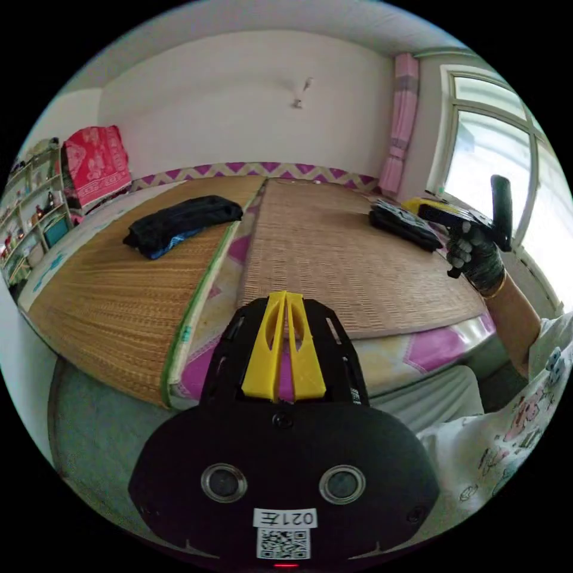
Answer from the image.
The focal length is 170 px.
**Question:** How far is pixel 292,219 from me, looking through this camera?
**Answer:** 28.0 inches

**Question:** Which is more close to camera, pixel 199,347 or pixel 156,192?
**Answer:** pixel 199,347

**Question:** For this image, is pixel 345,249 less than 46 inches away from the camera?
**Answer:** yes

